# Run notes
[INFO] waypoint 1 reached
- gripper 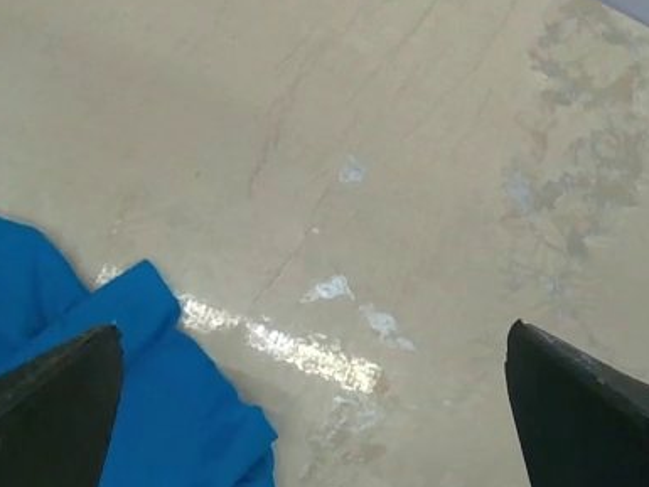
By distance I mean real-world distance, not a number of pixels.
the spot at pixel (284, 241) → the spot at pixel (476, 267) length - 12 cm
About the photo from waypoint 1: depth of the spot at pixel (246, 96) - 38 cm
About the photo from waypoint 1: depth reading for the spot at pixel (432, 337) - 39 cm
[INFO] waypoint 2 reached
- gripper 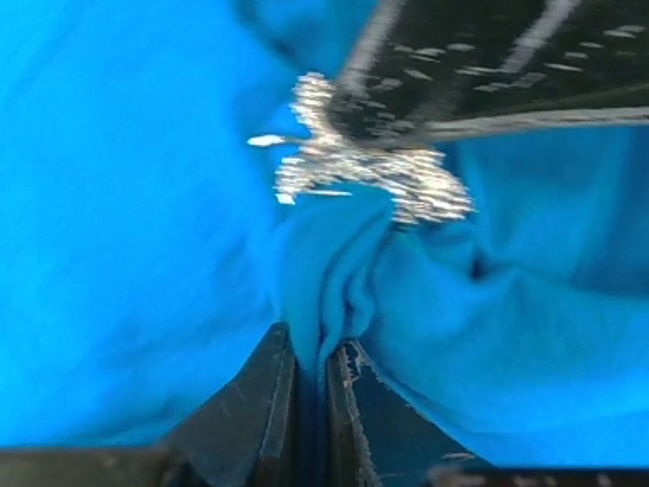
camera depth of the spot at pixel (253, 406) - 9 cm
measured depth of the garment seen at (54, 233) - 16 cm
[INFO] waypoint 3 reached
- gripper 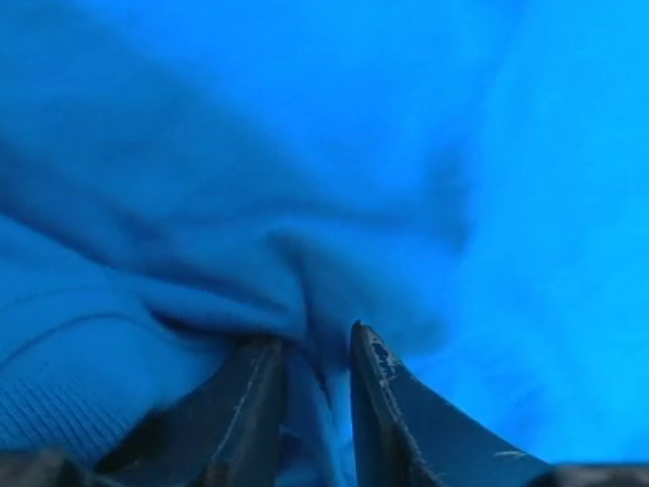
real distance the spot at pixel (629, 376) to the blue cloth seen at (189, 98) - 15 cm
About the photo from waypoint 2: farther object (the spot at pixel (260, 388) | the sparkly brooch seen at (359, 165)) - the sparkly brooch seen at (359, 165)
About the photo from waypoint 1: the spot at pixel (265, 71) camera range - 39 cm
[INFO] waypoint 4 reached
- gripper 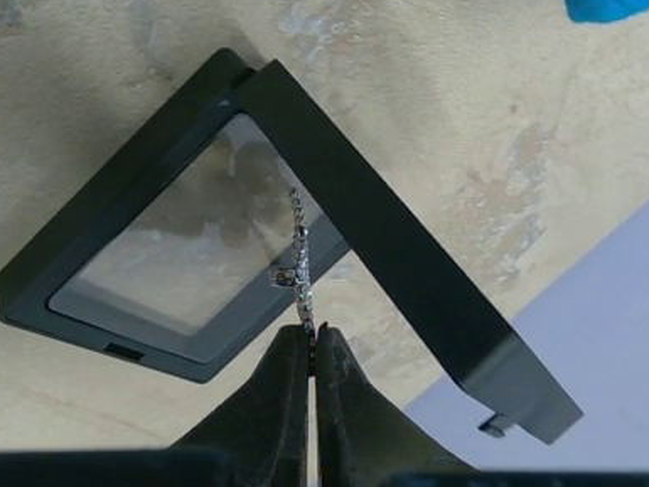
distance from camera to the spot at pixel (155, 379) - 19 cm
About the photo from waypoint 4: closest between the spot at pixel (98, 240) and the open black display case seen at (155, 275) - the spot at pixel (98, 240)
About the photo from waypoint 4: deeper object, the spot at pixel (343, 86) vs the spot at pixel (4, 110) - the spot at pixel (343, 86)
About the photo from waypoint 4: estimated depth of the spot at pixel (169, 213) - 15 cm
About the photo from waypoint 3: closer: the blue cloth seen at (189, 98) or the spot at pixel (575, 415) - the blue cloth seen at (189, 98)
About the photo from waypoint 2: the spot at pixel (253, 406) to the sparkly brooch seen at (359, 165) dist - 7 cm
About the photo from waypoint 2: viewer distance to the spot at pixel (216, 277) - 16 cm
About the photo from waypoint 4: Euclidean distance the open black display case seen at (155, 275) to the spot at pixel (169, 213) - 2 cm
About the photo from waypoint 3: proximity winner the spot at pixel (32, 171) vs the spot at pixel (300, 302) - the spot at pixel (32, 171)
